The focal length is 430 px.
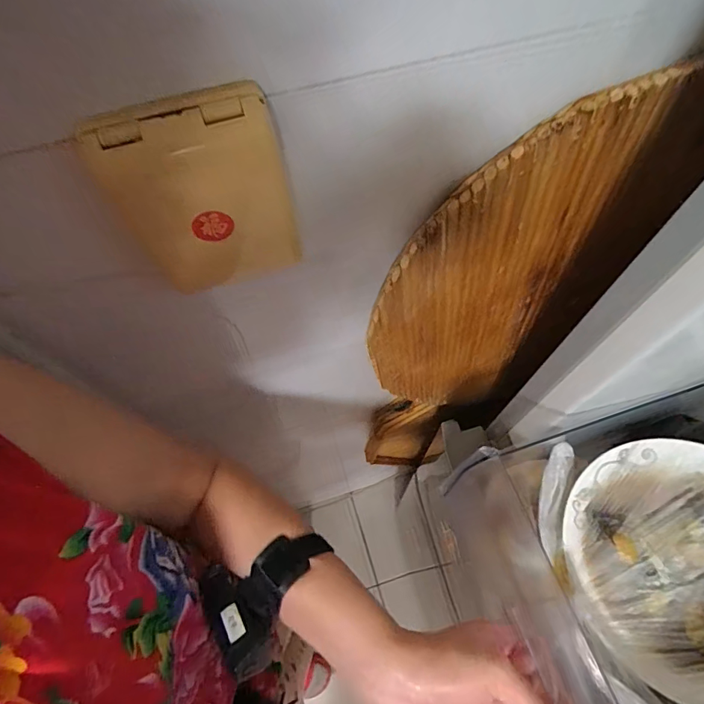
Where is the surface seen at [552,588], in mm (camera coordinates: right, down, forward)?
(158, 186, 338)

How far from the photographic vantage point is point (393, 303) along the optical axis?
389mm

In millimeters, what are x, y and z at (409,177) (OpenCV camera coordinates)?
(41, -126, 309)

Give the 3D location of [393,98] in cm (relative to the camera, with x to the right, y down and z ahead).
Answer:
(2.4, -14.9, 25.1)

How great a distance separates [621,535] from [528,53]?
1.185 ft

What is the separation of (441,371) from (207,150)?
377mm

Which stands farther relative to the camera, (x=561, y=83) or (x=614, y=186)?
(x=614, y=186)

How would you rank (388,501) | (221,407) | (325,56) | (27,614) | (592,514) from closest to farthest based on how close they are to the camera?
(27,614), (325,56), (592,514), (221,407), (388,501)

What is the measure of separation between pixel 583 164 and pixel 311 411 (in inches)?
18.43

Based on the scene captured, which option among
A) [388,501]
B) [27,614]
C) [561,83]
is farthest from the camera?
[388,501]

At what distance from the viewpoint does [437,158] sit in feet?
0.986

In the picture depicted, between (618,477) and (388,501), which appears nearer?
(618,477)

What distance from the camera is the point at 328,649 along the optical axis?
0.303 m

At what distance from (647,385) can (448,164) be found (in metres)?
0.242

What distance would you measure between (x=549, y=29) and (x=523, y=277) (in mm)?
205

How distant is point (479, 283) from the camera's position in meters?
0.400

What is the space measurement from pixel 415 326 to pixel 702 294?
239mm

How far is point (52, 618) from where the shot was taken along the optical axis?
198 millimetres

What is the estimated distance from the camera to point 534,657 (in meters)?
0.329

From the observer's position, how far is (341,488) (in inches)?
51.22

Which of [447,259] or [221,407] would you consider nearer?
[447,259]

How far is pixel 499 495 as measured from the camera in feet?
1.336

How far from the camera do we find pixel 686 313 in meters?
0.236
